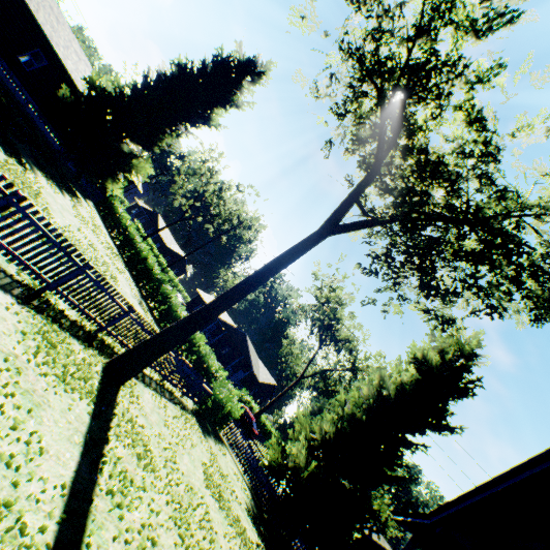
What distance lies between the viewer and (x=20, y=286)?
7746mm

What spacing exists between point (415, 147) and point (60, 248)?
13.9 m

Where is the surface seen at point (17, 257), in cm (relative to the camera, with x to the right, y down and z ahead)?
(-594, -41, 771)

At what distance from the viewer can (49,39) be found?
2292 cm

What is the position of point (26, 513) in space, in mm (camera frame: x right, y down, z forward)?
(-3049, 2909, 4246)

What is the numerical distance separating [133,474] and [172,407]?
21.7ft

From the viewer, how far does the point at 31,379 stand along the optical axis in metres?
6.10

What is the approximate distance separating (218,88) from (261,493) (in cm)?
3048

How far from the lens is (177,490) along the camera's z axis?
9.30m

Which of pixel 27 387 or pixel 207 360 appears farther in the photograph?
pixel 207 360

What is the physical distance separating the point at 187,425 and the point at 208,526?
5227mm

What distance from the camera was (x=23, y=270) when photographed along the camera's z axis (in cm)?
803

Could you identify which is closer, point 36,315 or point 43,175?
point 36,315

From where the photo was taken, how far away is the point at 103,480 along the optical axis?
20.9 ft

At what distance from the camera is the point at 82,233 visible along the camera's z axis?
18572mm

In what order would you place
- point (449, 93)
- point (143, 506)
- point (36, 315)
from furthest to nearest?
point (449, 93) > point (36, 315) > point (143, 506)

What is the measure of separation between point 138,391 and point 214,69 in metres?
27.7

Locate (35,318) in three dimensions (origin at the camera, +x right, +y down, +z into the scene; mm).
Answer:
(-5314, 954, 7497)

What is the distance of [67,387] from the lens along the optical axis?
7.03m

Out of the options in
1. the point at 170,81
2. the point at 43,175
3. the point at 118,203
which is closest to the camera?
the point at 43,175

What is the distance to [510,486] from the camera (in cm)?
426

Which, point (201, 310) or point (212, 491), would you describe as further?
point (212, 491)

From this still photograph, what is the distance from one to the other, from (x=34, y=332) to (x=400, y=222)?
33.3 ft
